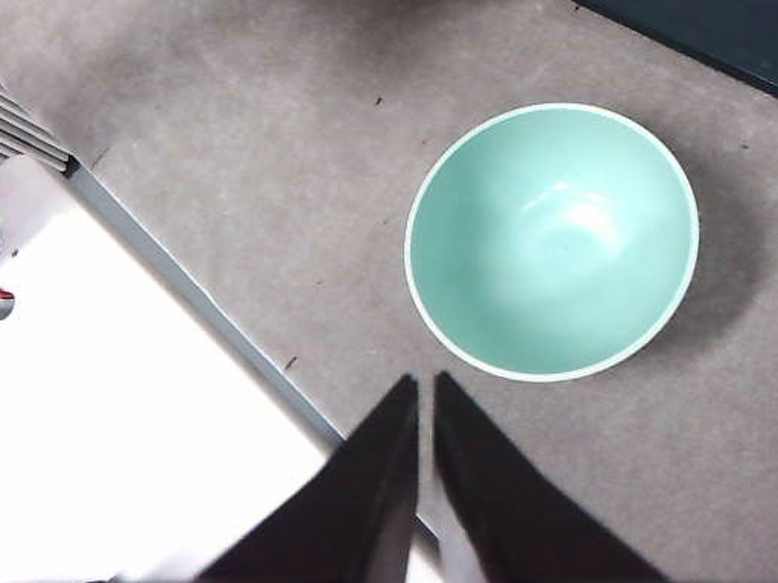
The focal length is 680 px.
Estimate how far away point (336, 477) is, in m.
0.086
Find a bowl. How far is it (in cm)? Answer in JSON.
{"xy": [553, 237], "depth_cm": 33.4}
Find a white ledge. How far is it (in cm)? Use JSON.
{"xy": [107, 371], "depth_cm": 41.3}
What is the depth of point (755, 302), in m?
0.294
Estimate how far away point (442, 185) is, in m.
0.320
